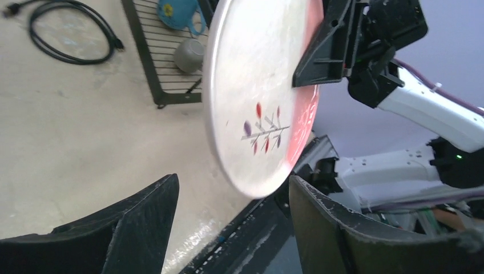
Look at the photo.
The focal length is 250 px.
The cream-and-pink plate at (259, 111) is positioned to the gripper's right.
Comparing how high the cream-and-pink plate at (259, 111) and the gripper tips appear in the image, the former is higher.
